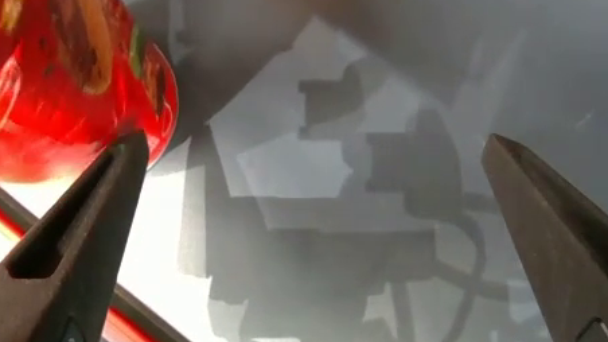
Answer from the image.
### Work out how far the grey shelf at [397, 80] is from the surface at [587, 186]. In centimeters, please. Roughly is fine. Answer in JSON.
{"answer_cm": 9}

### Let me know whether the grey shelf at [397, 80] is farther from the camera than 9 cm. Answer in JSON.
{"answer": true}

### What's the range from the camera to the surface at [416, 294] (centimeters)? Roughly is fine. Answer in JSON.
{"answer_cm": 18}

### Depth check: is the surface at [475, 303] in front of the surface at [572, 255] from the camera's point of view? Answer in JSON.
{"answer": false}

